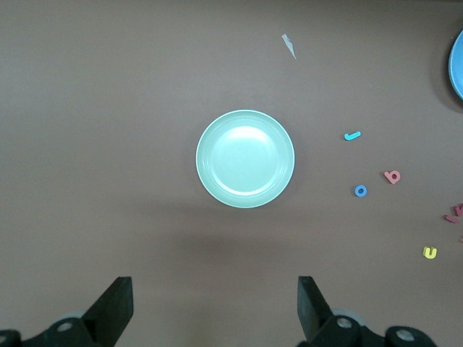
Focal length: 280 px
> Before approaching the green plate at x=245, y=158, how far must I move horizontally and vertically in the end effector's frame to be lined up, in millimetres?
right: 34 / up: 62
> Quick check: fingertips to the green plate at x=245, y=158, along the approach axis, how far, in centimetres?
42.6
